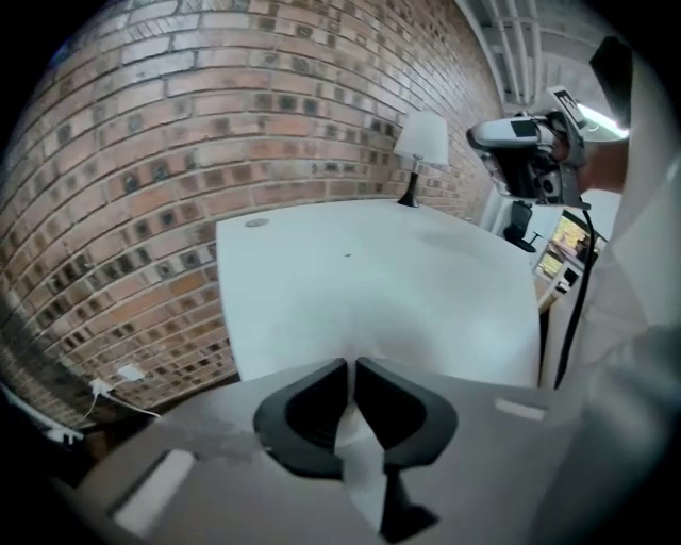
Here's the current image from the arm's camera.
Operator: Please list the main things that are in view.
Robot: Lamp, white table, brick wall, gripper, handheld device, screens
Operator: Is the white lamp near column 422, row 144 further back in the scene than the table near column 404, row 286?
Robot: yes
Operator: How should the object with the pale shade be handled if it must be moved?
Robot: It should be grasped by its dark stem and kept upright, without squeezing the shade.
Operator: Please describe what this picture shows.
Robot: A fisheye view from a gripper shows a white tabletop against a brick wall, with furnishings and a handheld device held by a person at the right.
